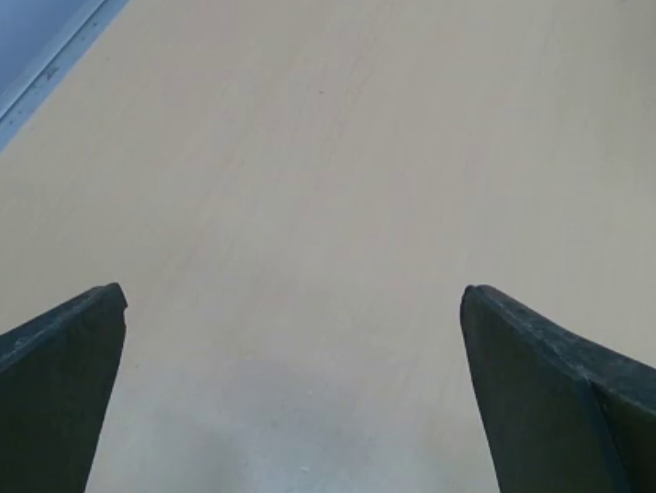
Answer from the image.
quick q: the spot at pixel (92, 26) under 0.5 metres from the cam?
Yes.
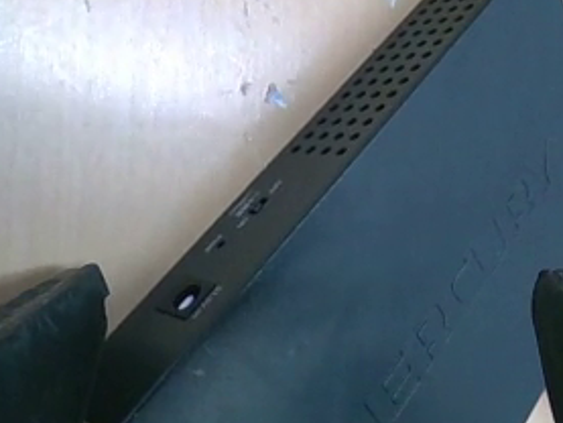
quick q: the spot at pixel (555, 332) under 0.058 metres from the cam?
No.
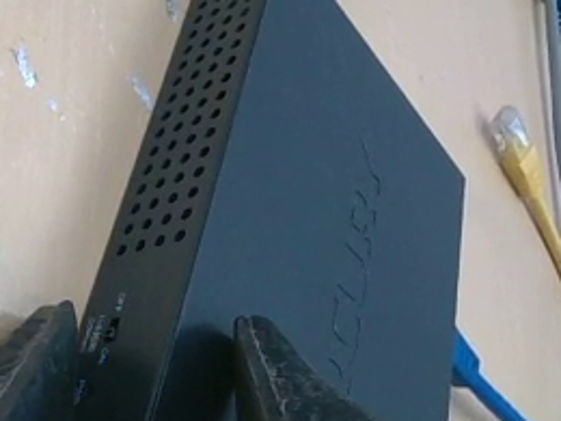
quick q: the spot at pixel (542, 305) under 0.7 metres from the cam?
Yes.
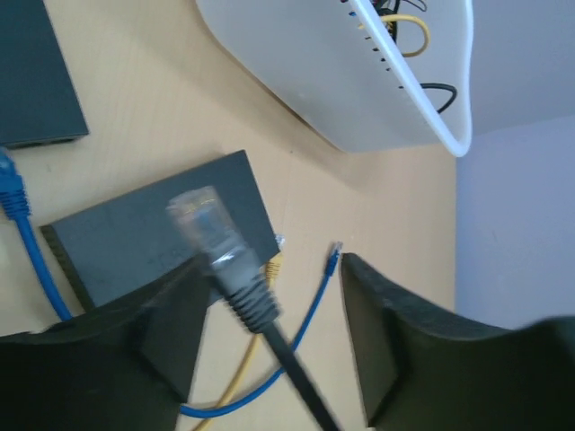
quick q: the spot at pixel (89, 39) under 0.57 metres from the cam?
Yes.
